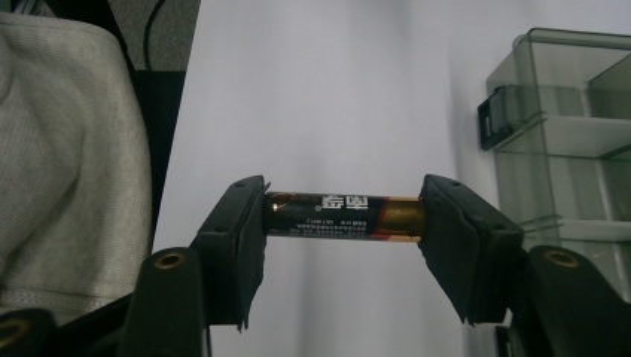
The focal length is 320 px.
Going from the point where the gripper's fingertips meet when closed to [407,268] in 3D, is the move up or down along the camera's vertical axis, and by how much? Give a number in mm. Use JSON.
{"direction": "down", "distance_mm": 37}

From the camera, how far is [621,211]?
0.561ft

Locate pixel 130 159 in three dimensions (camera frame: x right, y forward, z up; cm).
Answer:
(-12.4, 21.7, 1.3)

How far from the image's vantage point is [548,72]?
185mm

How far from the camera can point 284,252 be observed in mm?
164

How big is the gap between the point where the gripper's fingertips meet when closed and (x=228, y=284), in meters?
0.055

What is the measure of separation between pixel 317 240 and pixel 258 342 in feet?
0.183

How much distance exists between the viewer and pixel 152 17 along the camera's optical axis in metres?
0.898

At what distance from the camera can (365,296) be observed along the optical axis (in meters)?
0.160

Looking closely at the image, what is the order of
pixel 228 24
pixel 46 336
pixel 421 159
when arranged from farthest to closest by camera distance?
pixel 228 24, pixel 421 159, pixel 46 336

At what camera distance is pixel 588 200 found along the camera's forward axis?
178 millimetres

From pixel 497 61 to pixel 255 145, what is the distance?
16.0 cm

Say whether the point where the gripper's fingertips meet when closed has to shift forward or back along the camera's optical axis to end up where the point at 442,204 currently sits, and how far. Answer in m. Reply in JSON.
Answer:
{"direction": "back", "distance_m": 0.035}

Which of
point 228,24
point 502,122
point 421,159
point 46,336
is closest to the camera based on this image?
point 46,336

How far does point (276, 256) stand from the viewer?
0.535ft

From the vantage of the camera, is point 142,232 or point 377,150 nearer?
point 377,150

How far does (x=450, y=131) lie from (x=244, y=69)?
0.416 ft

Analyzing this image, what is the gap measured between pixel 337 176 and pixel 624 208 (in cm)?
15.3

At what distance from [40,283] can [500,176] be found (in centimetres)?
26.9

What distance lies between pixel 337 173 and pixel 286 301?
0.071 meters

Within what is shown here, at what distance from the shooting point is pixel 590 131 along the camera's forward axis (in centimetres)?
15.7

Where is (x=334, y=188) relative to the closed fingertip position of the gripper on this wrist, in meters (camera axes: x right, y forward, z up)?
(0.002, 0.062, 0.004)

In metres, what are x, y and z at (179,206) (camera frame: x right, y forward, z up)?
(-0.070, 0.169, -0.014)

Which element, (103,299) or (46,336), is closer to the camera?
(46,336)

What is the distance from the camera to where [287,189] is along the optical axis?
174 mm

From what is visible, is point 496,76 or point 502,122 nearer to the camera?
point 502,122

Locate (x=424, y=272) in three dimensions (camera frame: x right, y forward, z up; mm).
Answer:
(56, 164, -48)
